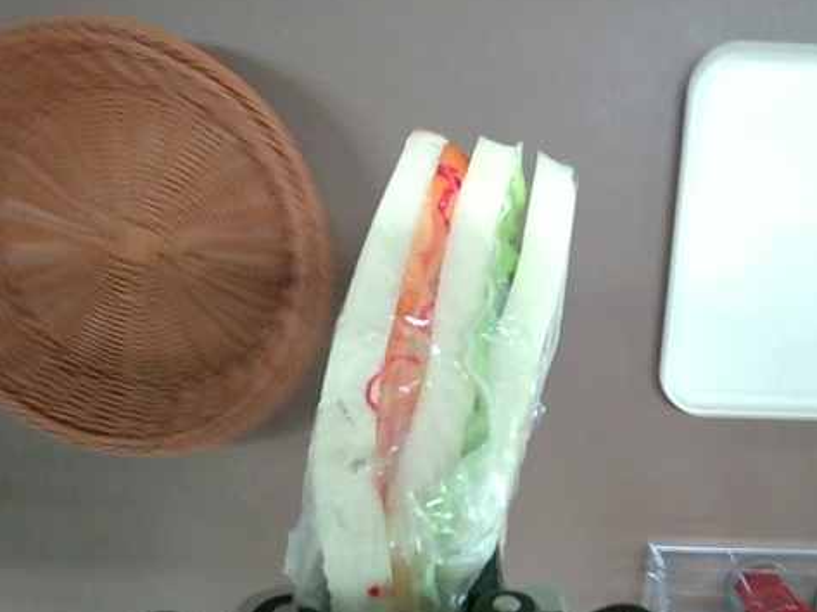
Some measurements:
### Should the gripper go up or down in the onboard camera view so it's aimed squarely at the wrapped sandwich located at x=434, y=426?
up

